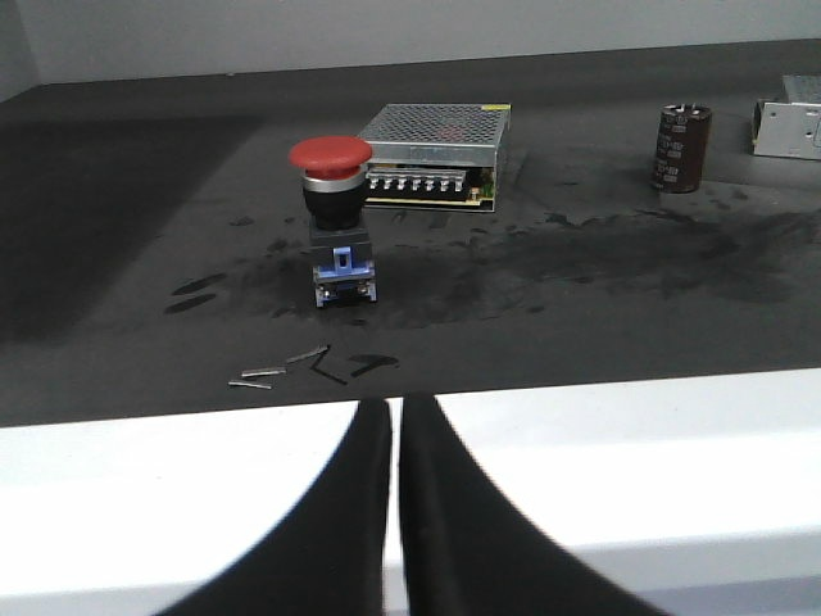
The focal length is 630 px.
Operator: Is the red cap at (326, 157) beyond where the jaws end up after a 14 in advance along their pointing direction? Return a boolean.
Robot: False
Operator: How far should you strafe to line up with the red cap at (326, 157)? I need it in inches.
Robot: 1.1 in left
